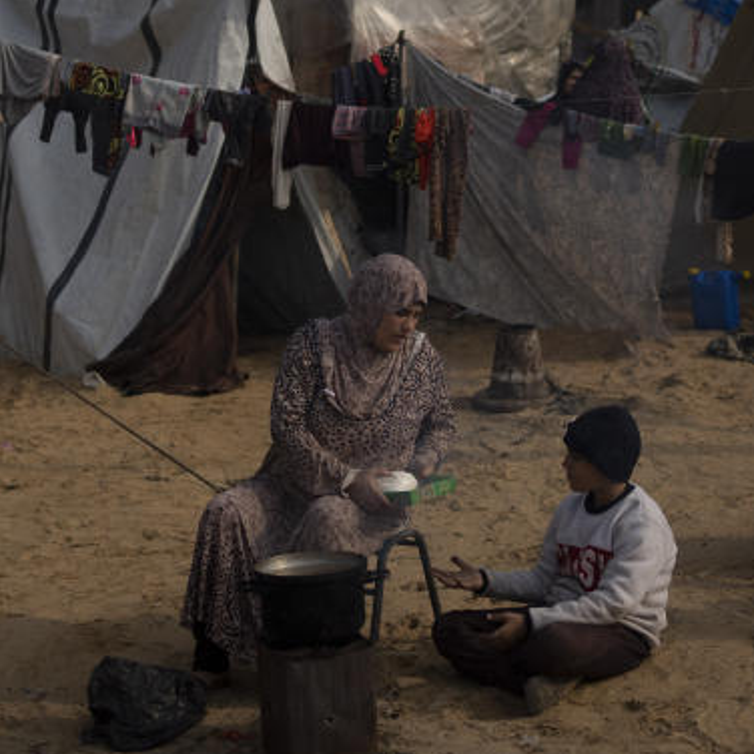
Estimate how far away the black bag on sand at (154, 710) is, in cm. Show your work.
Opposite edges: (86, 702), (207, 702)
Physical size: about 32.4 cm
Size in pixels = 207 - 86 = 121 px
Focal length: about 1520 px
Distance from the camera = focal length * physical size / size in pixels = 1520 * 32.4 / 121 = 407.0 cm
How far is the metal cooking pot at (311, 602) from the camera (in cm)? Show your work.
Opposite edges: (251, 587), (367, 587)
Physical size: about 29.1 cm
Size in pixels = 367 - 251 = 116 px
Distance from the camera = focal length * physical size / size in pixels = 1520 * 29.1 / 116 = 381.3 cm
